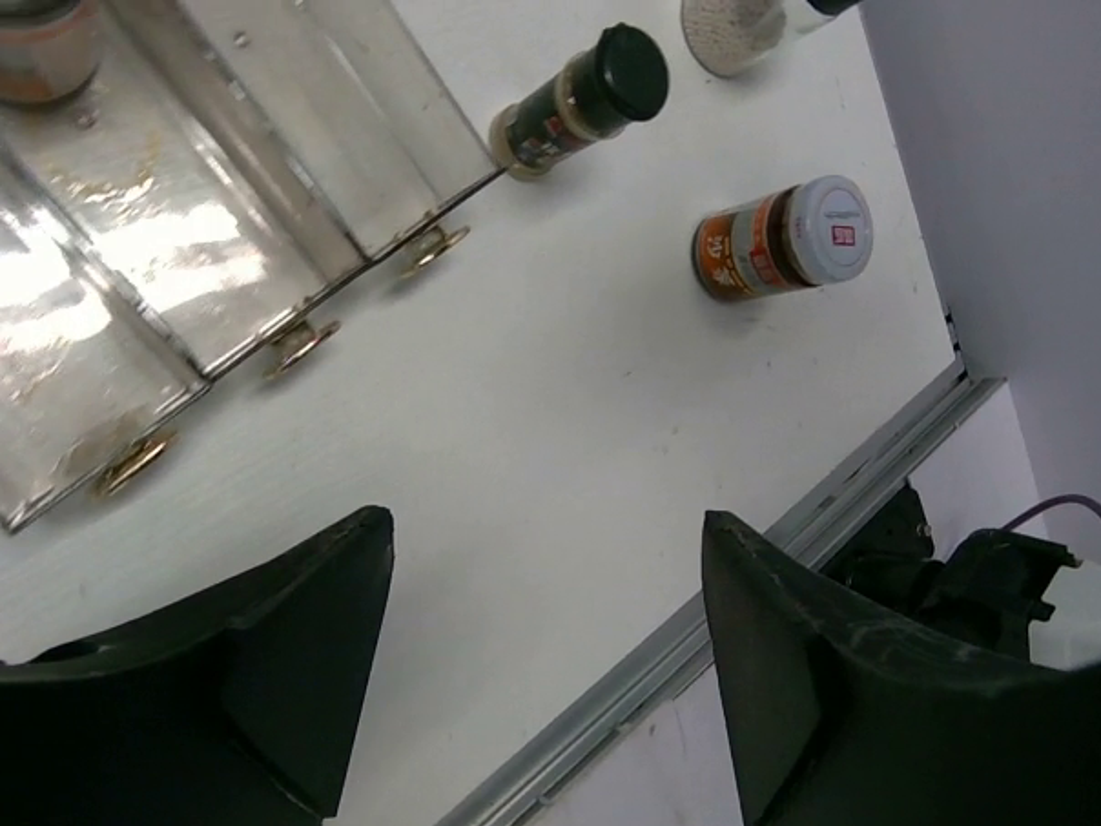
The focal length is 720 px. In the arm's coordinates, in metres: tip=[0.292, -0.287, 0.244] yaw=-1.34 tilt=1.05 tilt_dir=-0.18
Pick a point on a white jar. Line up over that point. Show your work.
White jar: at (731, 35)
Going straight down, the gripper lands at: (284, 491)
Offset right in the image: about 0.253 m
Offset up in the image: about 0.284 m
Image right, in the arm's axes = (cos(yaw), sin(yaw)) = (cos(-1.34), sin(-1.34)) = (0.229, -0.973)
Image up, in the arm's axes = (-sin(yaw), cos(yaw)) = (0.973, 0.229)
Move = offset right * image right + offset up * image up = 0.253 * (0.229, -0.973) + 0.284 * (0.973, 0.229) = (0.334, -0.181) m
Goal = tip + move = (0.292, -0.287) + (0.334, -0.181) = (0.626, -0.468) m
Length of the move = sqrt(0.334^2 + (-0.181)^2) = 0.380 m
Lined up before the move (within 0.02 m)? 0.380 >= 0.02, so no
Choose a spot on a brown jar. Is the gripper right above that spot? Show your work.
Brown jar: at (799, 237)
Going straight down, the gripper lands at: (284, 491)
Offset right in the image: about 0.250 m
Offset up in the image: about 0.140 m
Image right, in the arm's axes = (cos(yaw), sin(yaw)) = (cos(-1.34), sin(-1.34)) = (0.229, -0.973)
Image up, in the arm's axes = (-sin(yaw), cos(yaw)) = (0.973, 0.229)
Move = offset right * image right + offset up * image up = 0.250 * (0.229, -0.973) + 0.140 * (0.973, 0.229) = (0.193, -0.211) m
Goal = tip + move = (0.292, -0.287) + (0.193, -0.211) = (0.485, -0.498) m
Length of the move = sqrt(0.193^2 + (-0.211)^2) = 0.286 m
Lined up (within 0.02 m)? 0.286 >= 0.02, so no
